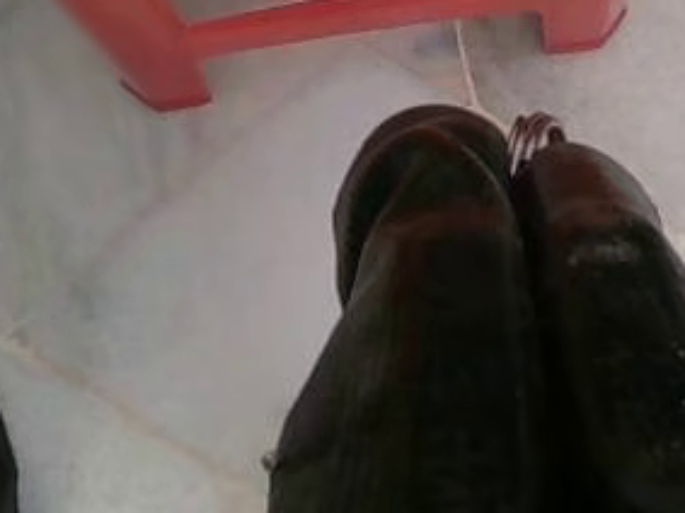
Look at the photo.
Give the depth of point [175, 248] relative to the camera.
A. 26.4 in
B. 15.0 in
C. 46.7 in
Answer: A. 26.4 in
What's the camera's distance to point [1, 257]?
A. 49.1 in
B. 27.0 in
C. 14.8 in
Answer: B. 27.0 in
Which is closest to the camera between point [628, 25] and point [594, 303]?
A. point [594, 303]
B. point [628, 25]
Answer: A. point [594, 303]
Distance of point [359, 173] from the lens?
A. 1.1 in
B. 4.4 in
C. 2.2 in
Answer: B. 4.4 in
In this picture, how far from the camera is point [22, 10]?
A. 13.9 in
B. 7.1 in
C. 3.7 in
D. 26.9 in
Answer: D. 26.9 in
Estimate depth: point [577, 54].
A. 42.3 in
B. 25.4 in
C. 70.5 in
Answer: B. 25.4 in
